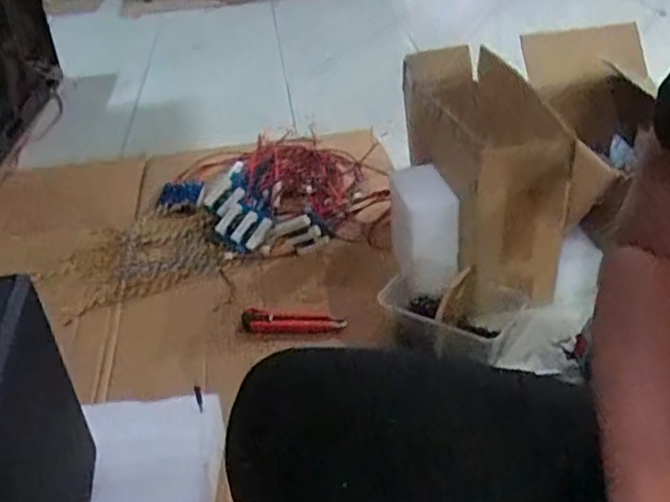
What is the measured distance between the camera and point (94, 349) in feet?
3.604

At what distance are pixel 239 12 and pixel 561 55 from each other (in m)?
1.502

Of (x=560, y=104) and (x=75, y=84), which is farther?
(x=75, y=84)

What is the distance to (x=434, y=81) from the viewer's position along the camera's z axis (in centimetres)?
116.8

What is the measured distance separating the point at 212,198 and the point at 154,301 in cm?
23.6

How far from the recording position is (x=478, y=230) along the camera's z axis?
897 mm

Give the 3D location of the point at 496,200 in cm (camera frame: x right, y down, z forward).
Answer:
(21.0, -6.6, 87.4)

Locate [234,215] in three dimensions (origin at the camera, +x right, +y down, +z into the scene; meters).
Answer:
(-0.171, -0.060, 1.140)

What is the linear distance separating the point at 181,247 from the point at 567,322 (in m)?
0.632

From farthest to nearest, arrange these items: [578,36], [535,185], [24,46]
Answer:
[24,46] → [578,36] → [535,185]

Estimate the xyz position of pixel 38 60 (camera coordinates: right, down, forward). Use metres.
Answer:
(-0.737, -0.474, 1.668)

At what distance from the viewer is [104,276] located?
1.071 metres

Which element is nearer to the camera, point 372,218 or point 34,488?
point 34,488

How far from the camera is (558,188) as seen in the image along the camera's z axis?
86.5 cm

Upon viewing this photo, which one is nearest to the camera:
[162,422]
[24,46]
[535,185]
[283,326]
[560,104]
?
[162,422]

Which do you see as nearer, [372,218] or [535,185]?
[535,185]

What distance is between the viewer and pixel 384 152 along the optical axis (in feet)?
4.475

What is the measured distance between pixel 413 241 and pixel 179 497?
1.569 feet

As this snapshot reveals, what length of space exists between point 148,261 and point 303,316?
30.4 cm

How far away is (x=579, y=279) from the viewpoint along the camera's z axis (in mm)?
987

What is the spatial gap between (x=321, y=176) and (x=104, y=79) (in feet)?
3.221

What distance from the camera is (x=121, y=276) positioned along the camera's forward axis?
107.1cm

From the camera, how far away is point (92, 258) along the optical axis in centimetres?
110.5
